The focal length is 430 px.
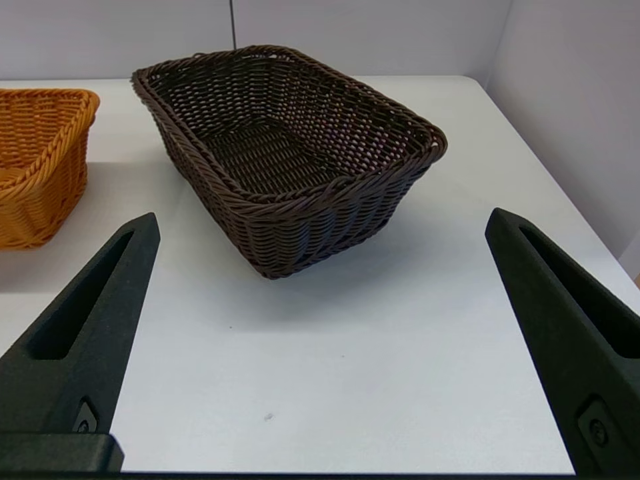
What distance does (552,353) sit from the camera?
3.81 inches

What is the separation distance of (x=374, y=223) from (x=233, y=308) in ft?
0.467

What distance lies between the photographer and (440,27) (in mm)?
666

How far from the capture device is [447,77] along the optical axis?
71.3 cm

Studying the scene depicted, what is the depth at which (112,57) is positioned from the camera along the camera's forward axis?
2.176 feet

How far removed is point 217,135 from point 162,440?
37.1 centimetres

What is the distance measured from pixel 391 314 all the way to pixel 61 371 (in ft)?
0.954

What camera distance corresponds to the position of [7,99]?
42.7cm

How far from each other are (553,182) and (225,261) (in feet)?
1.195

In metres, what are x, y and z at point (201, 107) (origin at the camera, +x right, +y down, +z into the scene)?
(-0.142, -0.158, 0.500)

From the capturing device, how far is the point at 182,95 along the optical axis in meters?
0.480

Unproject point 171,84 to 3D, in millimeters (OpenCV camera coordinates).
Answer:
(-167, -175, 469)

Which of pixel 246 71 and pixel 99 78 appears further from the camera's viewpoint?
pixel 99 78

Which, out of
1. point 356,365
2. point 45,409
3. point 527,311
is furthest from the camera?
point 356,365

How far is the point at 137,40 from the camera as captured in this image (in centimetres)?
64.8

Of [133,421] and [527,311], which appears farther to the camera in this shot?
[133,421]

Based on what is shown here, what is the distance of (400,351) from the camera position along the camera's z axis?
1.035 ft

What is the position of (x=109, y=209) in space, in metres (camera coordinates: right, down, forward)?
(-0.217, -0.031, 0.426)

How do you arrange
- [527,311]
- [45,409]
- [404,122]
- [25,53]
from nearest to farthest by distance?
[45,409] < [527,311] < [404,122] < [25,53]

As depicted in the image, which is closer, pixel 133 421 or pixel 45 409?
pixel 45 409

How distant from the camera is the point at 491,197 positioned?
463 mm

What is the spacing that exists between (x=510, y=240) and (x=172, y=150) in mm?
395

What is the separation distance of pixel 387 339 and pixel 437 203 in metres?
0.185
